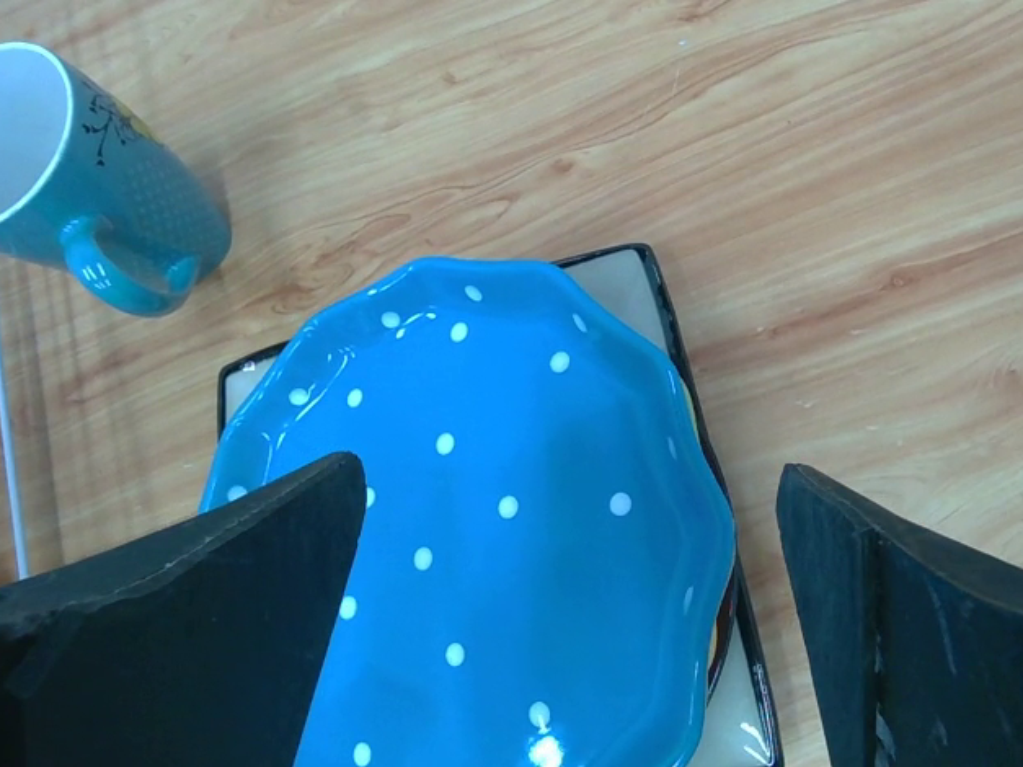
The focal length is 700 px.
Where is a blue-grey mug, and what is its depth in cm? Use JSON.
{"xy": [56, 162], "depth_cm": 25.9}
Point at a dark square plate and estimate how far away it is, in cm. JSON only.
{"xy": [645, 294], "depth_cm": 28.7}
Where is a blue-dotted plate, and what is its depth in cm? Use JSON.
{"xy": [482, 521], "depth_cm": 22.1}
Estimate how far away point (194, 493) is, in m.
0.335
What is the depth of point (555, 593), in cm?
20.5
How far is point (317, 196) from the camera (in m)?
0.359
